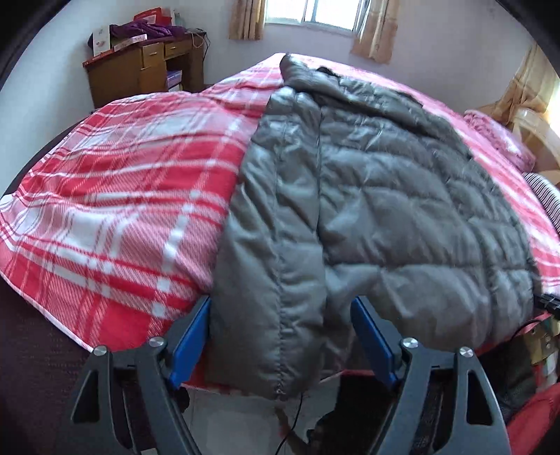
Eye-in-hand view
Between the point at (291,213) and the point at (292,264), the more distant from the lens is the point at (291,213).
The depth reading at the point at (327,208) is 16 centimetres.
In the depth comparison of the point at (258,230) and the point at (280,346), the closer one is the point at (280,346).
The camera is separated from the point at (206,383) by 10 centimetres.
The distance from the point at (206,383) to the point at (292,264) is 9 centimetres.
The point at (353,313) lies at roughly 10 centimetres from the camera.
